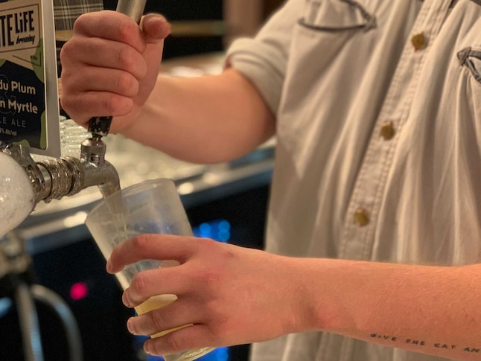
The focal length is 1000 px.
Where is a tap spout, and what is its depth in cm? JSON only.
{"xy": [68, 172], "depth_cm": 84.6}
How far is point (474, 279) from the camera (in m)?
0.96
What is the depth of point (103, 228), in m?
0.93
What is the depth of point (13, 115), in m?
0.81
